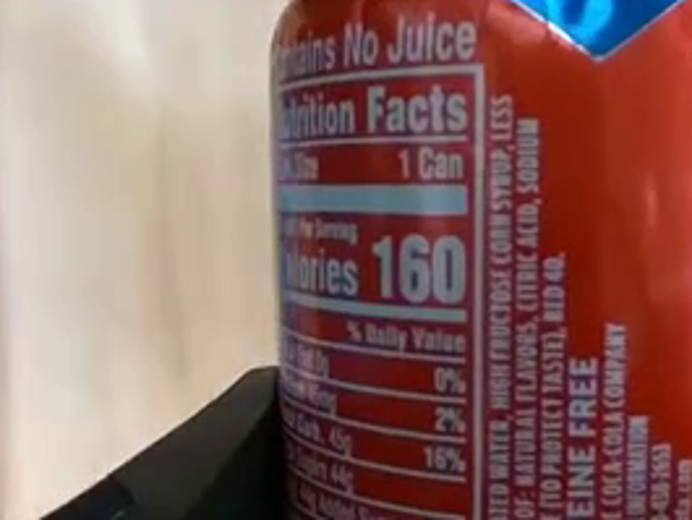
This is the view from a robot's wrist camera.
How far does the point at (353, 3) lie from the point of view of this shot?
The point at (353, 3) sits about 8 centimetres away.

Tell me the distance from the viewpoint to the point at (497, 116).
Its depth is about 7 centimetres.

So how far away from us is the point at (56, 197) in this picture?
Its depth is about 40 centimetres.

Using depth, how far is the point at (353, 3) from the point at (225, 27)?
I'd say 36 centimetres.

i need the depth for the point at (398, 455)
The camera is 8 centimetres from the point at (398, 455).

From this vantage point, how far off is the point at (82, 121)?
41 centimetres or so.

